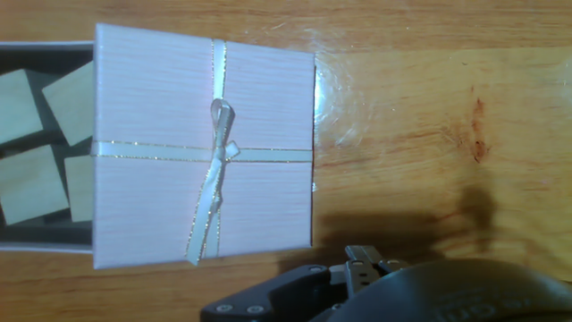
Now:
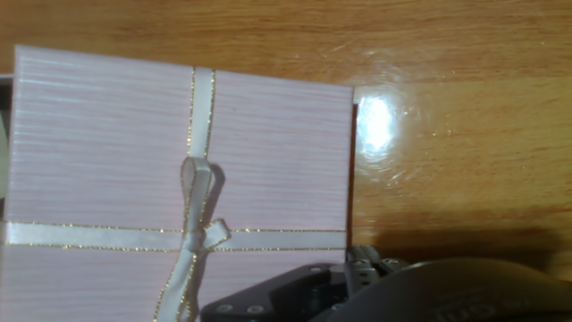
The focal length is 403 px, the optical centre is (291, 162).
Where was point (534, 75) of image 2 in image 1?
[401, 49]
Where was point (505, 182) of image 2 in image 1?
[383, 119]
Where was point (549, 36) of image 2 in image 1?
[411, 23]
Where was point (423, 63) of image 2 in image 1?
[332, 39]
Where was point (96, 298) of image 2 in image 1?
[131, 184]
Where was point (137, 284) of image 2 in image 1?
[155, 176]
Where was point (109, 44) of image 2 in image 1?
[98, 18]
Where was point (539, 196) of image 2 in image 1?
[403, 127]
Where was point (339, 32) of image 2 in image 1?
[276, 16]
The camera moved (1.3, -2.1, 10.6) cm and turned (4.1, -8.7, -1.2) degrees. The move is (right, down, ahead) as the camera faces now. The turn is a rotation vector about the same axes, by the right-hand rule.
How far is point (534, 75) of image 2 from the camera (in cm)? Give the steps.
Match in image 1: (401, 49)
Lens distortion: small
With the camera's turn undone = (401, 49) rotated by (-4.1, 8.7, 1.2) degrees = (470, 77)
Shift in x = 470 - 534 = -64 px
Pixels from centre = 470 - 291 = 179 px
Depth = (focal length * move right - pixels from centre * move ahead) / shift = (403 * 1.3 - 179 * 10.6) / (-64) = (523.9 - 1897.4) / (-64) = -1373.5 / (-64) = 21.5 cm
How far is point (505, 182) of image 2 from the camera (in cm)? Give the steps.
Match in image 1: (383, 119)
Lens distortion: small
With the camera's turn undone = (383, 119) rotated by (-4.1, 8.7, 1.2) degrees = (450, 149)
Shift in x = 450 - 505 = -55 px
Pixels from centre = 450 - 291 = 159 px
Depth = (focal length * move right - pixels from centre * move ahead) / shift = (403 * 1.3 - 159 * 10.6) / (-55) = (523.9 - 1685.4) / (-55) = -1161.5 / (-55) = 21.1 cm
